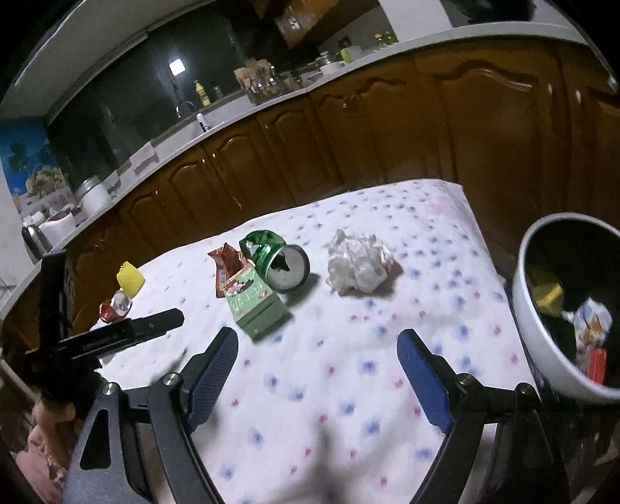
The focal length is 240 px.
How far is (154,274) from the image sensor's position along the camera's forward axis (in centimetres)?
49.8

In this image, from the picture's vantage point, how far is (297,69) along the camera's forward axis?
1.369 metres

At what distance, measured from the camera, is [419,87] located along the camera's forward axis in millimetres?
522

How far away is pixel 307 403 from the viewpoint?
15.9 cm

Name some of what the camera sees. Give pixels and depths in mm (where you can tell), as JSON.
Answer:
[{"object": "yellow cup", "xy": [131, 276], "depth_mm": 464}, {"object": "white trash bin", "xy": [543, 341]}, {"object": "small red-and-silver wrapper", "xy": [115, 306], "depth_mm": 386}]

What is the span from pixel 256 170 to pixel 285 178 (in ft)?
0.610

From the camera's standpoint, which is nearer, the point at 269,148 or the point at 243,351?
the point at 243,351

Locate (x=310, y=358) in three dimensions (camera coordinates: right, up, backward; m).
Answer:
(-0.003, -0.077, -0.190)

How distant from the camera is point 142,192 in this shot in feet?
3.687

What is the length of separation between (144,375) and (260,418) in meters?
0.211

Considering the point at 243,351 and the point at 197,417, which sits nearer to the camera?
the point at 197,417

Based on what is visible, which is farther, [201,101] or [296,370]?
[201,101]

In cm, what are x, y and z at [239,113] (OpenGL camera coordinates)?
(-56.9, 117.1, -148.5)

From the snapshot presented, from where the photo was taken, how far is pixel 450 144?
56.9 centimetres

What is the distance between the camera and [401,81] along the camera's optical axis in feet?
1.846

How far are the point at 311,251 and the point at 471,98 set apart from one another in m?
0.580

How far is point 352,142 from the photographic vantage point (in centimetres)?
111.9
